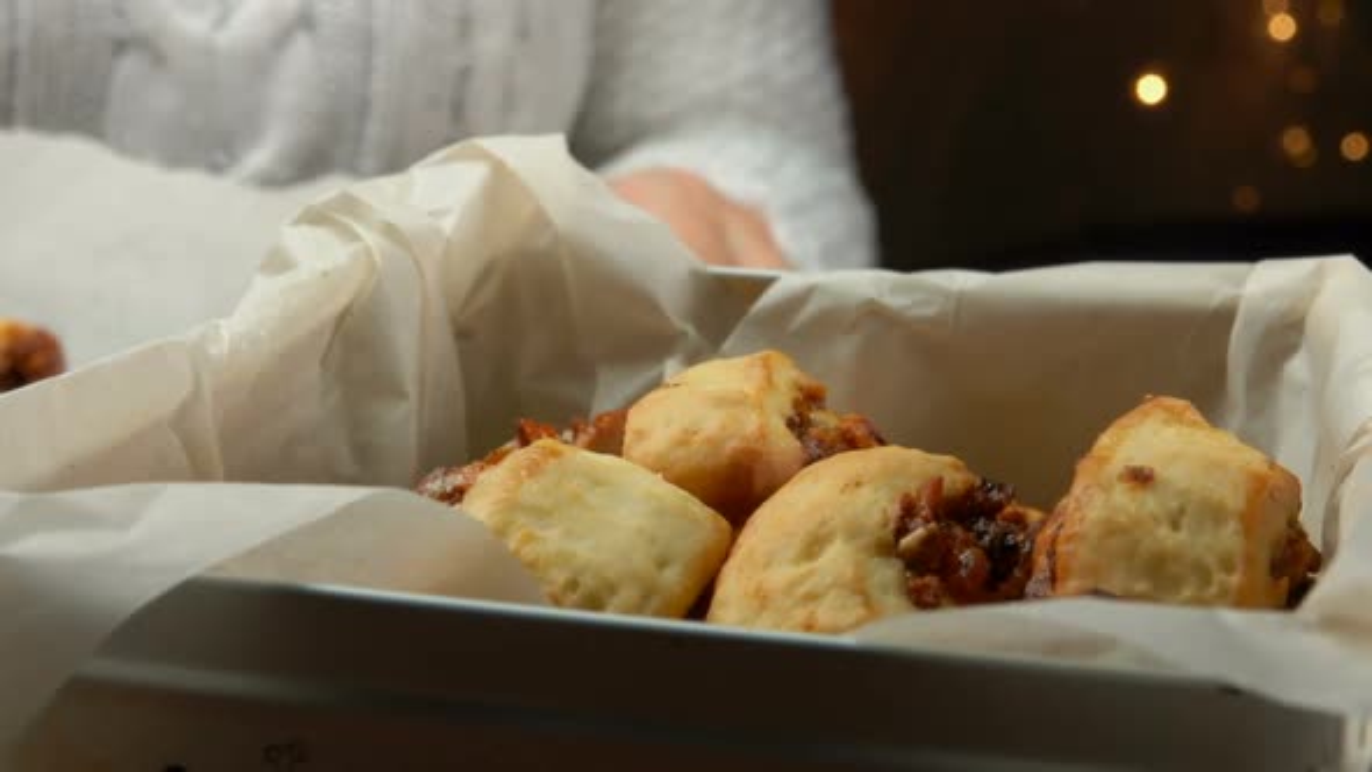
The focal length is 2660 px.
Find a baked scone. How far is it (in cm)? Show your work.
Position in the image: (875, 545)
Edges: (719, 573), (1040, 515)
Apparent span = √((1040 - 719)² + (573 - 515)²) = 326 px
True span ≈ 6.0 cm
Depth = focal length · true span / apparent span = 2660 · 6.0 / 326 = 49.0 cm
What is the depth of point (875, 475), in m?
0.498
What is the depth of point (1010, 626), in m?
0.439
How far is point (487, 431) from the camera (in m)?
0.623
